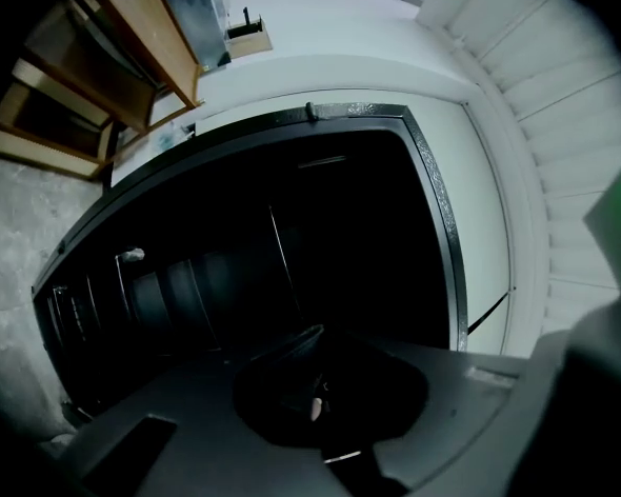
**Question:** Would point [355, 130] be farther from the viewpoint than point [195, 264]? Reply YES or NO.
**Answer:** NO

**Question:** Could you estimate how far point [383, 125] is from the camera (mm)?
**Answer:** 118mm

**Question:** Between point [231, 281] and point [338, 125], which is at greater depth?
**Answer:** Point [231, 281]

**Question:** Along the viewing direction, how far away is point [448, 317] (mm)?
**Answer:** 118mm

